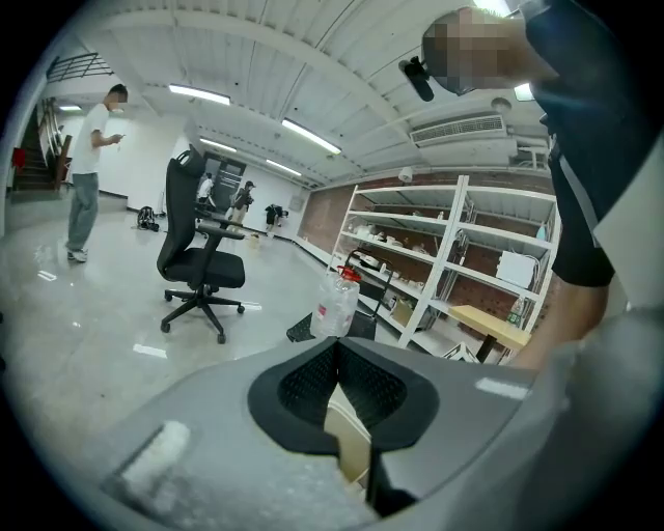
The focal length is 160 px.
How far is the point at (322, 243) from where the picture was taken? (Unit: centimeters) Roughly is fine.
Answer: About 479 centimeters
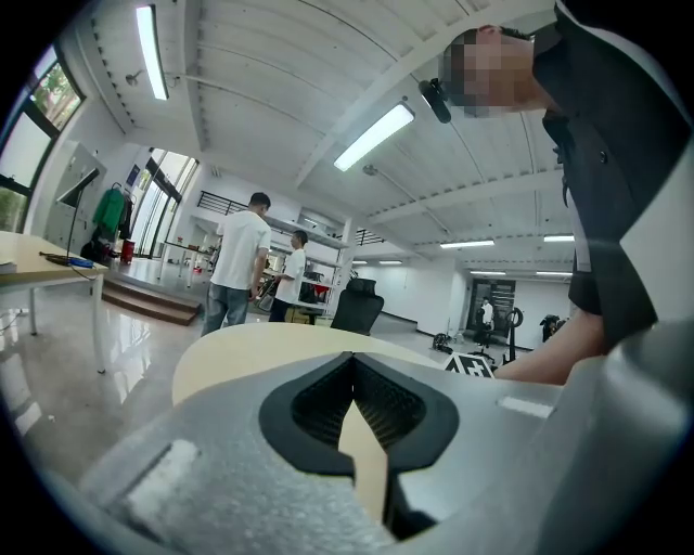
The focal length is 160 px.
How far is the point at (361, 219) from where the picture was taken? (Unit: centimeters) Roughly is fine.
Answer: About 379 centimeters
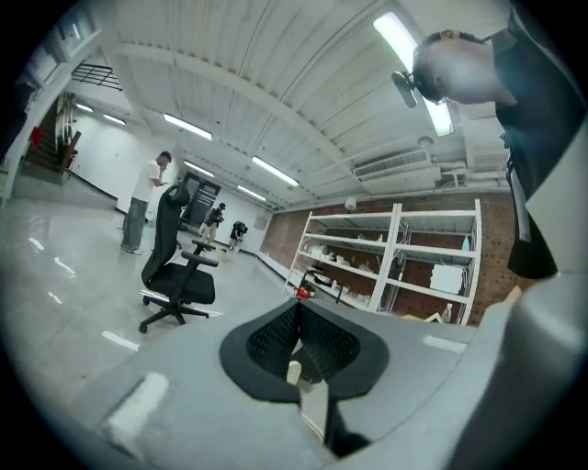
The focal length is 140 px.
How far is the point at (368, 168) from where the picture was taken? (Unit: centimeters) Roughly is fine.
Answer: About 202 centimeters
